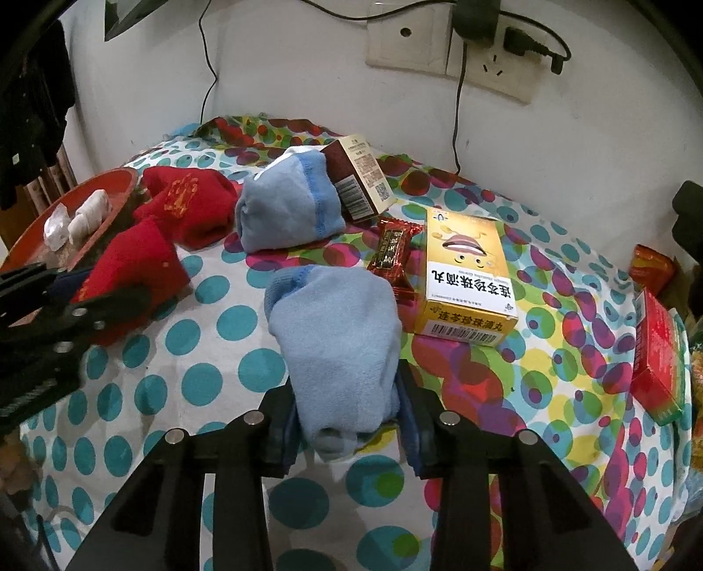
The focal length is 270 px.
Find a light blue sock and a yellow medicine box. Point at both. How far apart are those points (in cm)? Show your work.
Light blue sock: pixel (333, 319), depth ≈ 10.3 cm
Yellow medicine box: pixel (467, 298), depth ≈ 12.1 cm
Offset in the image plane ≈ 6.3 cm
Depth offset = 12.1 − 10.3 = 1.8 cm
Distance = √(offset in the image plane² + depth offset²) = √(6.3² + 1.8²) = 6.6 cm
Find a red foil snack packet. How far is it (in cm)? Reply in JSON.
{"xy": [389, 260], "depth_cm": 15.1}
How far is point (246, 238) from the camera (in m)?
0.165
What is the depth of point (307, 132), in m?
0.291
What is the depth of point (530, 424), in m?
0.107
